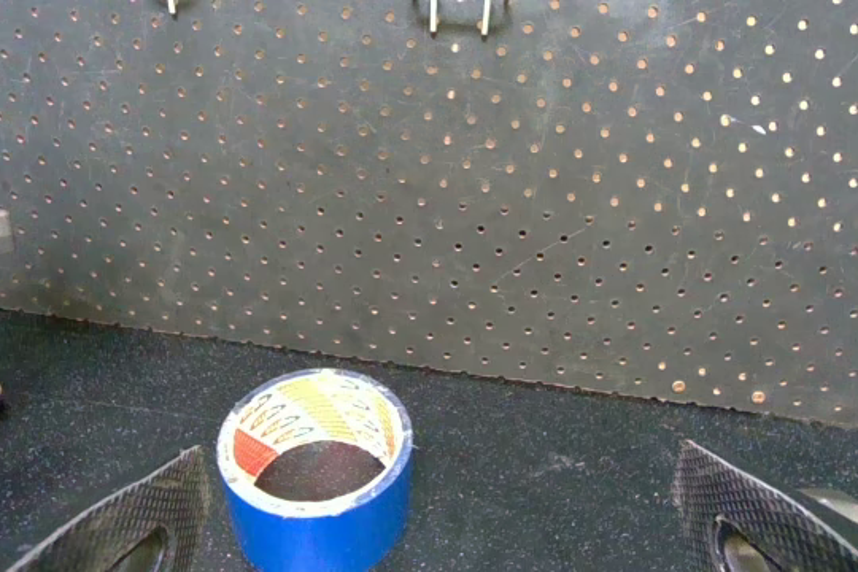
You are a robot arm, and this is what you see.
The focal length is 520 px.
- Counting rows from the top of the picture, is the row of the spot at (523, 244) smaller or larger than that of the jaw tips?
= smaller
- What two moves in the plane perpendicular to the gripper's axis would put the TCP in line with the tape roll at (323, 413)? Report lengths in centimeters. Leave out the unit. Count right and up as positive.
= [-7.1, -12.8]
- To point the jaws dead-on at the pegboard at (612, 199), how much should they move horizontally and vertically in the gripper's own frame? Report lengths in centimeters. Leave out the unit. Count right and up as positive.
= [9.5, -2.3]
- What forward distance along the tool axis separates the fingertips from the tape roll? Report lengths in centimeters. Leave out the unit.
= 15.3
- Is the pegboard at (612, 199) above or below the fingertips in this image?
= above
